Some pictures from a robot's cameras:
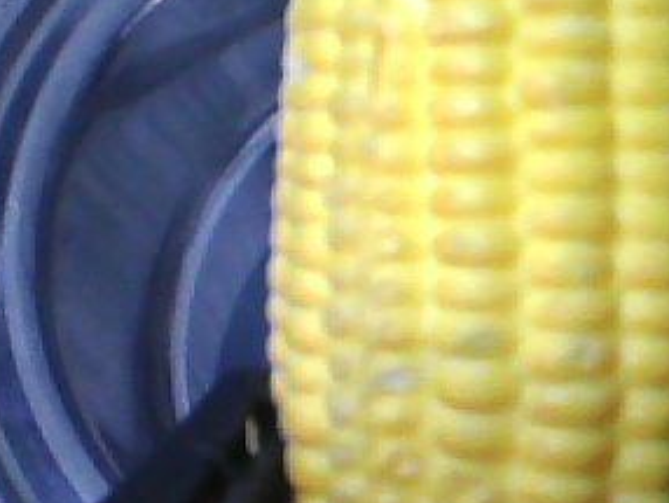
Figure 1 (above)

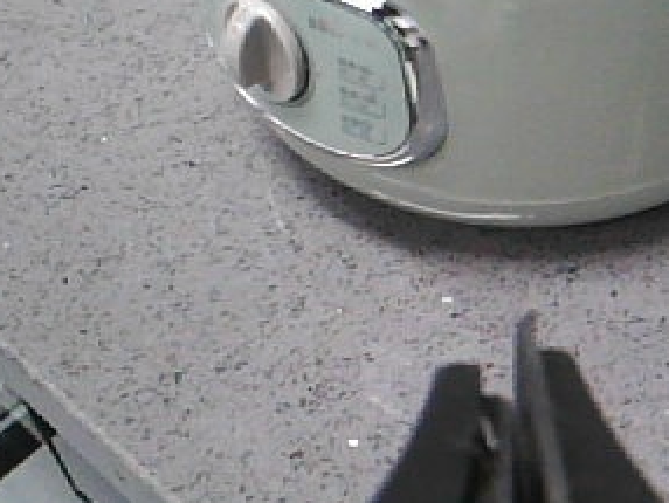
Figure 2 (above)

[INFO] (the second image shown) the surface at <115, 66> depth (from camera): 0.520 m.
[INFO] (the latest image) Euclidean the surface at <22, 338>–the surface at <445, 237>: 0.152 m.
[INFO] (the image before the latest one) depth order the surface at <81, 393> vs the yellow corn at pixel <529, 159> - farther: The surface at <81, 393>.
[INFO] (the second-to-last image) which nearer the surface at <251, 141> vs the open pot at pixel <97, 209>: The open pot at pixel <97, 209>.
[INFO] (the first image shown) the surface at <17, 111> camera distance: 0.275 m.
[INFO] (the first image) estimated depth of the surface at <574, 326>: 0.085 m.
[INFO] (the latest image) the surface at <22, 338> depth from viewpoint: 0.427 m.
